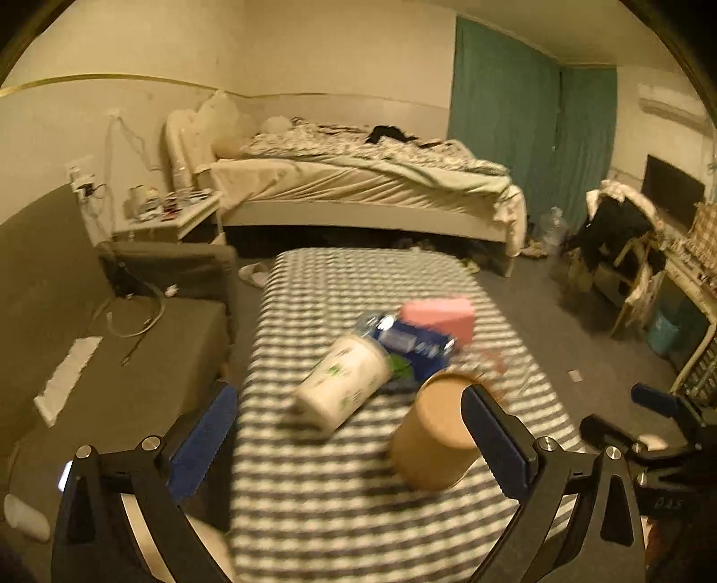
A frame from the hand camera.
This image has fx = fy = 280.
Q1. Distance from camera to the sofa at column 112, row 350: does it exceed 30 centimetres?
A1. yes

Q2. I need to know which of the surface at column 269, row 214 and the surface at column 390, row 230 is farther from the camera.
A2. surface at column 390, row 230

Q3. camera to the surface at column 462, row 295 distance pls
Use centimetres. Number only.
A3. 47

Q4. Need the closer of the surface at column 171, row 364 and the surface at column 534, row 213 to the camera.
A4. surface at column 171, row 364

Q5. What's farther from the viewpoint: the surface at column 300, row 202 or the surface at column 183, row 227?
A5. surface at column 300, row 202

